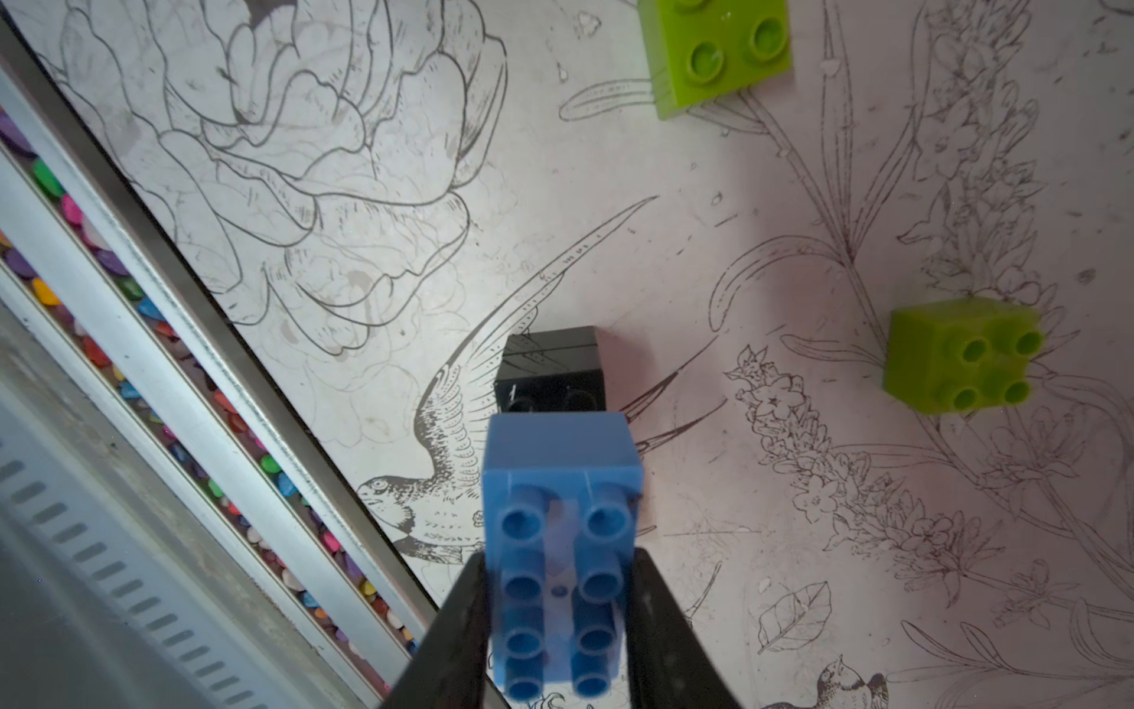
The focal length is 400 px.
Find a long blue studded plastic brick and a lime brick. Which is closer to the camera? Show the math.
Long blue studded plastic brick: at (561, 481), depth ≈ 7.7 cm
Lime brick: at (963, 345), depth ≈ 12.5 cm
Compare the depths: 7.7 < 12.5
Closer to the camera: long blue studded plastic brick
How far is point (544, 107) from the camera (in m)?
0.125
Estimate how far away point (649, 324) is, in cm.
14.8
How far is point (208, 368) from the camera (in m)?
0.151
